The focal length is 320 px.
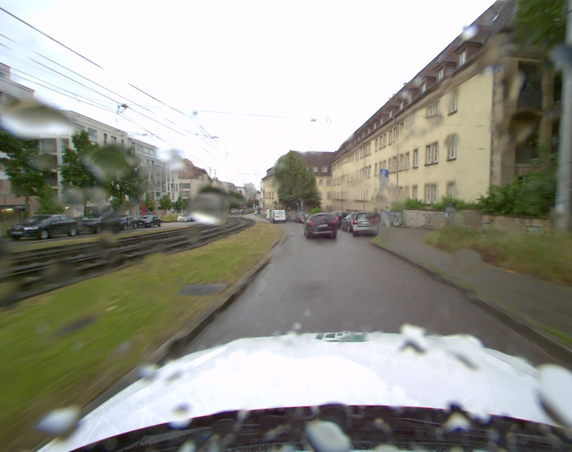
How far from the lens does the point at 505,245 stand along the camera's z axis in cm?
701

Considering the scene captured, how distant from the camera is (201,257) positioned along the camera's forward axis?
9937mm

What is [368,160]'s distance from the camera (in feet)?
170

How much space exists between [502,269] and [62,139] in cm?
7112

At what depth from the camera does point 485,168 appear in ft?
65.7

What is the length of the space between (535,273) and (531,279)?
66 centimetres

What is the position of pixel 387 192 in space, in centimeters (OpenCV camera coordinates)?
(1415, -448, 4164)

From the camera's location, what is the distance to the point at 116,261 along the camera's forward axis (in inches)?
459

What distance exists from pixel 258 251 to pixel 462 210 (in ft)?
44.5

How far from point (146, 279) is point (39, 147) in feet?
85.2

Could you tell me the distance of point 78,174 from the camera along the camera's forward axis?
108 feet

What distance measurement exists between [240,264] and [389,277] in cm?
387

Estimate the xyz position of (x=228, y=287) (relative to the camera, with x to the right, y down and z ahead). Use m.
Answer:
(-1.03, 1.15, 6.38)

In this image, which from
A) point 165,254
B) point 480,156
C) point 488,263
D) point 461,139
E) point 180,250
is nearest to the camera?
point 488,263

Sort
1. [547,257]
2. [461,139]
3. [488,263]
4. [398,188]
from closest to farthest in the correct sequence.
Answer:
1. [547,257]
2. [488,263]
3. [461,139]
4. [398,188]

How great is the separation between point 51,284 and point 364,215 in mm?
14858

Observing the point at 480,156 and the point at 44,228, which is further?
the point at 44,228

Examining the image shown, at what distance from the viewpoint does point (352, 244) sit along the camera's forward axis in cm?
1377

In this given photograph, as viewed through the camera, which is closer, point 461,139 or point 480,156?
point 480,156

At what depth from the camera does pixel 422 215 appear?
22218 millimetres

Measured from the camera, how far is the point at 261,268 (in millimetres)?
8765

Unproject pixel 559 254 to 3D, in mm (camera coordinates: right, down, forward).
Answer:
(5238, 543, 5337)

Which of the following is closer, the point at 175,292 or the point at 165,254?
the point at 175,292
